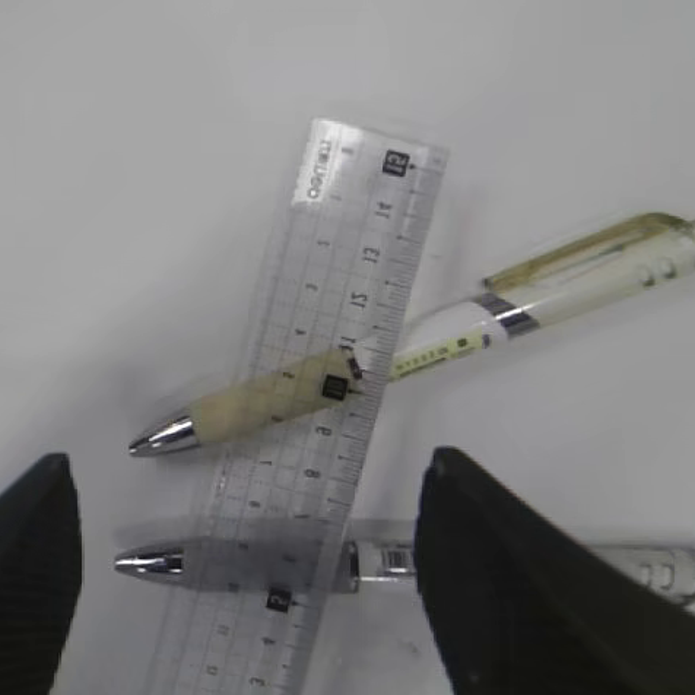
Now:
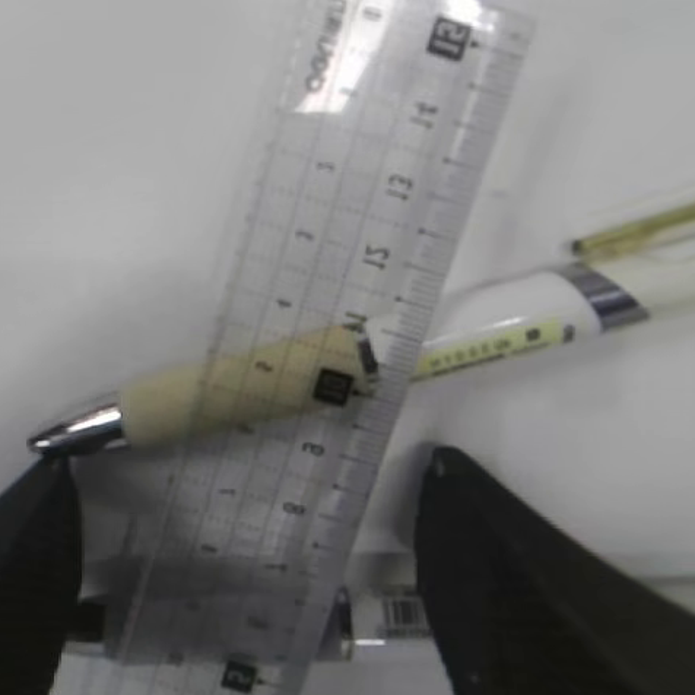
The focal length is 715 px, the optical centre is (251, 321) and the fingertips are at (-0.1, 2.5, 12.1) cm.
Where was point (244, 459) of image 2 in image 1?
[277, 439]
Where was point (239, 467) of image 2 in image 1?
[273, 445]
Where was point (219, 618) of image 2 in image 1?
[263, 555]
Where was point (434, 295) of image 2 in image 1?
[398, 323]
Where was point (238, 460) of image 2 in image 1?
[273, 441]
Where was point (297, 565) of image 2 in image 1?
[316, 515]
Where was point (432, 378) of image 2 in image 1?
[400, 378]
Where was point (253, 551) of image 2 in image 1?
[285, 505]
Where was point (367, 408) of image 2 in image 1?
[358, 401]
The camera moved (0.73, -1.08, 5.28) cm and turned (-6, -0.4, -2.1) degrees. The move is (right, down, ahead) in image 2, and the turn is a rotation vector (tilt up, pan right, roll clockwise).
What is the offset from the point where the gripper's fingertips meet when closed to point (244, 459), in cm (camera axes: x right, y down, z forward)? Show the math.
Match in image 1: (277, 439)
Lens distortion: small
Corrected for the turn = (277, 439) rotated by (6, 0.4, 2.1) degrees = (279, 364)
Shift in y = 364 − 459 = -95 px
Pixels from centre = 364 − 321 = 43 px
Depth = (focal length × move down − pixels from centre × move ahead) / shift = (715 × (-1.08) − 43 × 5.28) / (-95) = (-772.2 − 227.04) / (-95) = -999.24 / (-95) = 10.5 cm
Right of the camera = (x − centre x) × depth / focal length = (244 − 251) × 10.5 / 715 = -0.1 cm
Down from the camera = (y − centre y) × depth / focal length = (459 − 321) × 10.5 / 715 = 2.0 cm
Offset = (right, down, depth) − fingertips = (-0.1, 2.0, 10.5) − (-0.1, 2.5, 12.1) = (0.0, -0.5, -1.6) cm
Would the fingertips close on that exact spot? maybe
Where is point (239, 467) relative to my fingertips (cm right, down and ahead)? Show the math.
Match in image 1: (273, 445)
Lens distortion: small
Corrected for the turn = (273, 445) rotated by (6, 0.4, 2.1) degrees = (275, 370)
Shift in y = 370 − 467 = -97 px
Pixels from centre = 370 − 321 = 49 px
Depth = (focal length × move down − pixels from centre × move ahead) / shift = (715 × (-1.08) − 49 × 5.28) / (-97) = (-772.2 − 258.72) / (-97) = -1030.92 / (-97) = 10.6 cm
Right of the camera = (x − centre x) × depth / focal length = (239 − 251) × 10.6 / 715 = -0.2 cm
Down from the camera = (y − centre y) × depth / focal length = (467 − 321) × 10.6 / 715 = 2.2 cm
Offset = (right, down, depth) − fingertips = (-0.2, 2.2, 10.6) − (-0.1, 2.5, 12.1) = (-0.1, -0.3, -1.5) cm
Would the fingertips close on that exact spot? yes
